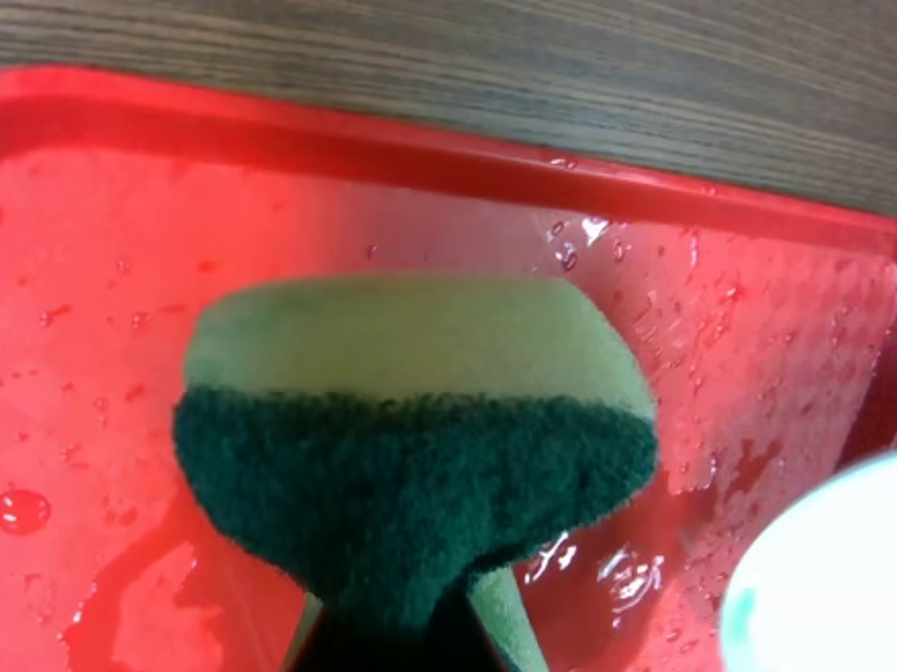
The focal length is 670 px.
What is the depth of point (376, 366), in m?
0.072
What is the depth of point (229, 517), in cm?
7.4
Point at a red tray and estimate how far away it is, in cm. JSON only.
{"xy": [66, 201], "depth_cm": 14.4}
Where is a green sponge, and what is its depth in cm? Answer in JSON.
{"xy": [415, 411], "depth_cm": 7.0}
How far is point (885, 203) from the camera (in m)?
0.278
